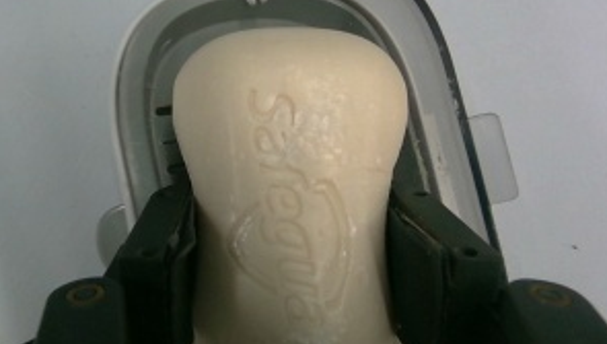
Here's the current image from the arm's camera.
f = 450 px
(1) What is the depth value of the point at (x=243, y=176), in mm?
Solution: approx. 84 millimetres
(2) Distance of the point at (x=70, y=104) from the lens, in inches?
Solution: approx. 5.9 inches
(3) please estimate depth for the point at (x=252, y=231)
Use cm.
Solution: approx. 8.3 centimetres
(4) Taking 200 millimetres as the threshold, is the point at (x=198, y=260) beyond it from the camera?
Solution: no
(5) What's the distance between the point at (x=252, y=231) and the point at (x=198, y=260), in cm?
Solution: approx. 1.4 centimetres
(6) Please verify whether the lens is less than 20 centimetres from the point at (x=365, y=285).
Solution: yes
